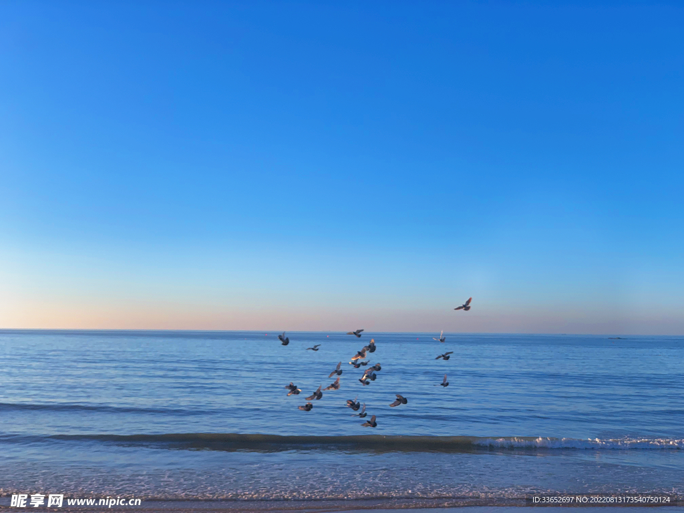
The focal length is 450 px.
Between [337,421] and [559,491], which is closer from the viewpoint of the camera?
[559,491]

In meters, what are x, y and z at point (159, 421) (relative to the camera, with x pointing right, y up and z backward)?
(-9.51, -8.60, -23.27)

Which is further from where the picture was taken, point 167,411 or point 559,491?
point 167,411

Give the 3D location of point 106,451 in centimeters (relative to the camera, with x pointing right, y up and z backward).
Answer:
(-933, -772, -1766)

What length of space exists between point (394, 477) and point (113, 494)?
27.7 feet

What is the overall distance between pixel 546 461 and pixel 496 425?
5779mm

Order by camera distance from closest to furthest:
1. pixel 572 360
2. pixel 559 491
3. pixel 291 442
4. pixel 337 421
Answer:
pixel 559 491, pixel 291 442, pixel 337 421, pixel 572 360

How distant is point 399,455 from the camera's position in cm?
1755

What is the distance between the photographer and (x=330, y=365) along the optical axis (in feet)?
184

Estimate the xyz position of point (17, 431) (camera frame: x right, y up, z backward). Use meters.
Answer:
(-14.77, -7.98, -20.28)

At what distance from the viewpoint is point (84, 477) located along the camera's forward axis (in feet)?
46.9

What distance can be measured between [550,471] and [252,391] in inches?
882

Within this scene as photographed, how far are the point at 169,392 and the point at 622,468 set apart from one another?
2791 centimetres

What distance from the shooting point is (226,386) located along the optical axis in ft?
117

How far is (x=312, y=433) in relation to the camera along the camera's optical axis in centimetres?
2091

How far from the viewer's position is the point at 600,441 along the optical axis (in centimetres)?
1970

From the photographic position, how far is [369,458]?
17.0 metres

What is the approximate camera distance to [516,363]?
6488cm

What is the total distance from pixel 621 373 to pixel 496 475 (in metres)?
43.8

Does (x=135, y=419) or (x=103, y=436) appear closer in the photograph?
(x=103, y=436)

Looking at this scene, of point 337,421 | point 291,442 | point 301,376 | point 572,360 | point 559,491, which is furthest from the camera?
point 572,360

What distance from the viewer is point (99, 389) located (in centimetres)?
3341

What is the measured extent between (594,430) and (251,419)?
56.6ft
